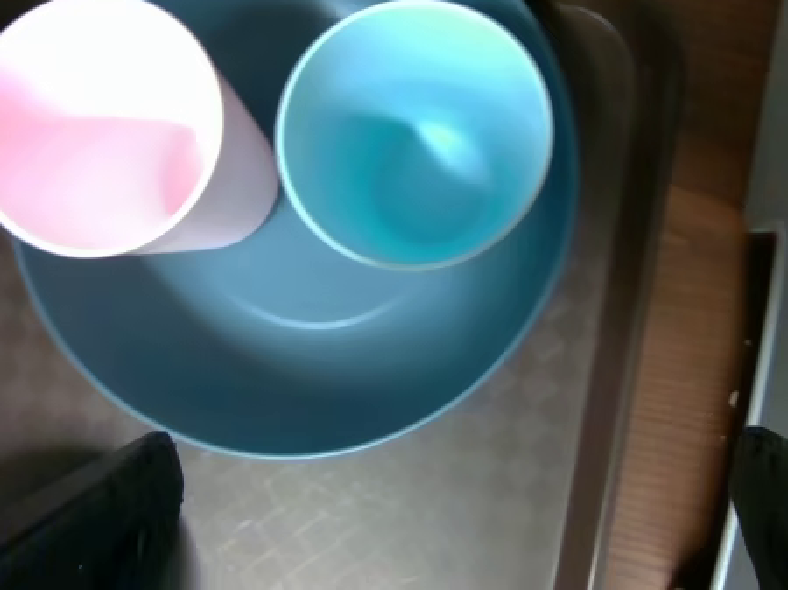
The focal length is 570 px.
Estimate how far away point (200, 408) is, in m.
0.206
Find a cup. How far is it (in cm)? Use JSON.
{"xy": [415, 135], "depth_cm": 23.7}
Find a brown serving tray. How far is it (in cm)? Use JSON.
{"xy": [466, 508], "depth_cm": 23.6}
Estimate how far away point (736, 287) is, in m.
0.238
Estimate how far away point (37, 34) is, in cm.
16.5
